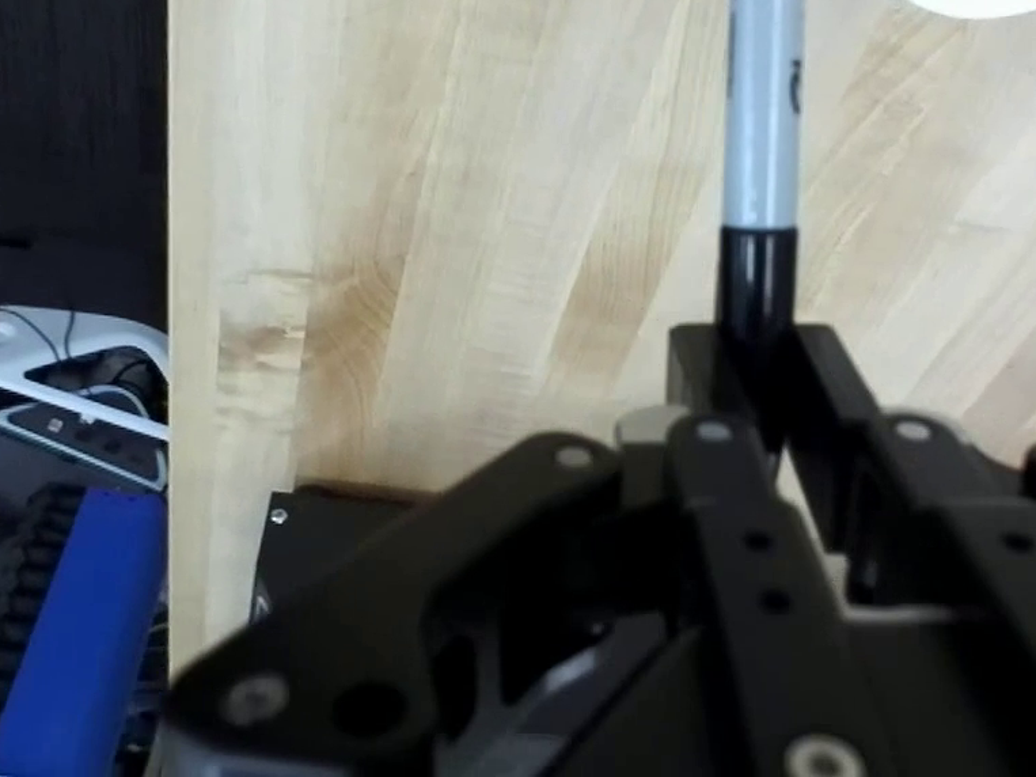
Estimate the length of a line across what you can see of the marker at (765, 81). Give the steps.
Actual span ≈ 1.2 cm
Opposite edges: (727, 80), (799, 83)
Apparent span = √((799 - 727)² + (83 - 80)²) = 72 px
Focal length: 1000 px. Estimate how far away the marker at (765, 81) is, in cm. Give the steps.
Distance = focal length · actual span / apparent span = 1000 · 1.2 / 72 = 16.7 cm
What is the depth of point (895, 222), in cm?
48.7
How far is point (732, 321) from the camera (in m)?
0.167
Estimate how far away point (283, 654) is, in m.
0.088
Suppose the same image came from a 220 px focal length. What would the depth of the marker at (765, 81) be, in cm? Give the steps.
Distance = focal length · actual span / apparent span = 220 · 1.2 / 72 = 3.7 cm
